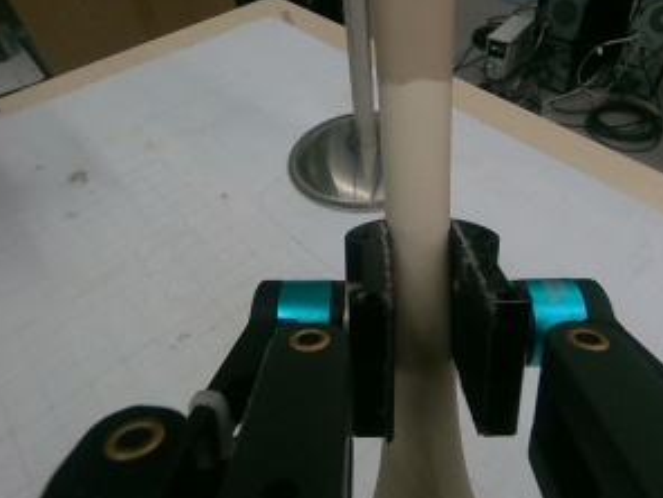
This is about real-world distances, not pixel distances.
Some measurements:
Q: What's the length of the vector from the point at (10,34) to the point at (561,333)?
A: 99.8 inches
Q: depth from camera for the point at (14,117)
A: 22.9 inches
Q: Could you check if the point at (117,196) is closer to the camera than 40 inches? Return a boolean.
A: True
